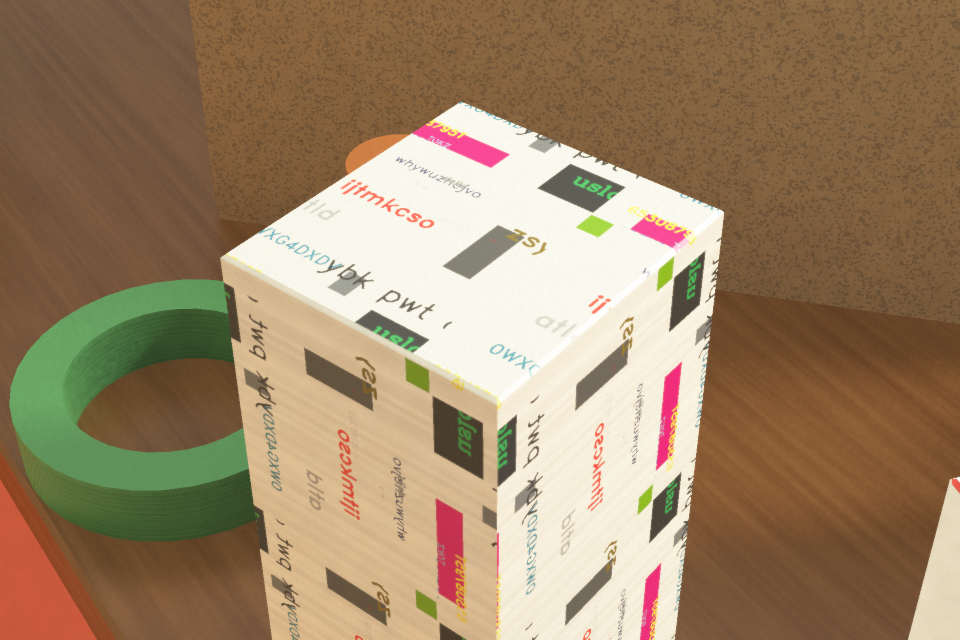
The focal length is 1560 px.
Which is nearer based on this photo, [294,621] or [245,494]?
[294,621]

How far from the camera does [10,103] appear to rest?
0.731 m

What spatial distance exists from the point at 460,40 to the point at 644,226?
289 millimetres

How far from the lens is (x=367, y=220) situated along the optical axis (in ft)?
0.999

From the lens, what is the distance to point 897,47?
21.13 inches

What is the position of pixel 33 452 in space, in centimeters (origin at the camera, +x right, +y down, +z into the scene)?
(-14.7, 4.4, 51.4)

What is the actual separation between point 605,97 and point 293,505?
290 mm

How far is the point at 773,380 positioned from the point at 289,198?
21.1 cm

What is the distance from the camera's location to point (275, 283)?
0.290 metres

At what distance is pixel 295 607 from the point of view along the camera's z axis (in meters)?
0.351

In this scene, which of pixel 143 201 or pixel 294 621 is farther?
pixel 143 201

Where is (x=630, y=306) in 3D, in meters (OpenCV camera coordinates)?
(0.028, -0.003, 0.290)

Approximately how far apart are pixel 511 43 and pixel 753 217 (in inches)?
4.48

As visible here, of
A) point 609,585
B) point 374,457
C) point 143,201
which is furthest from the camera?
point 143,201

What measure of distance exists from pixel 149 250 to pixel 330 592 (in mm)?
333

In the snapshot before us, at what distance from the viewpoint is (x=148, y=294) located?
0.579 m

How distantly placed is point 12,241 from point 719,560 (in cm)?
32.5

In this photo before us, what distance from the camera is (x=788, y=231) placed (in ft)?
1.949

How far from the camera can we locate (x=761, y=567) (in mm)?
505

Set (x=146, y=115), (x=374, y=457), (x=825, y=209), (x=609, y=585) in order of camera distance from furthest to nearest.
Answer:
(x=146, y=115) > (x=825, y=209) > (x=609, y=585) > (x=374, y=457)

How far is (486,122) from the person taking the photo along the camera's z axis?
13.08 inches

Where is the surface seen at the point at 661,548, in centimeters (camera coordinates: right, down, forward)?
(4.1, 5.2, 35.6)

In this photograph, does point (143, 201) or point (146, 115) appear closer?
point (143, 201)
